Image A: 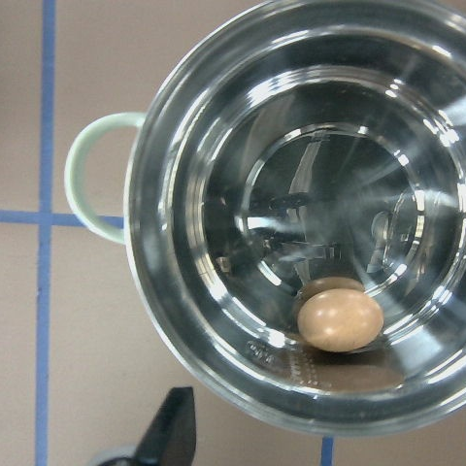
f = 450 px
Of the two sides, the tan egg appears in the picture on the right.
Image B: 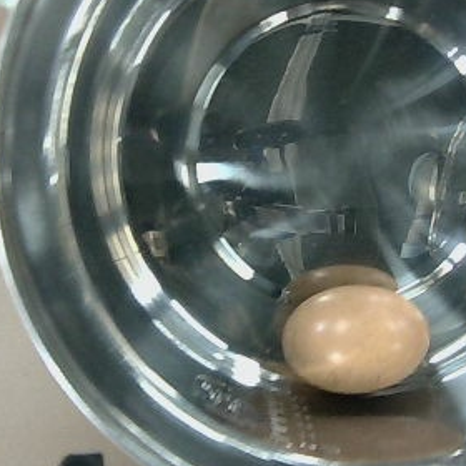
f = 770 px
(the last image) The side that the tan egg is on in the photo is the right.
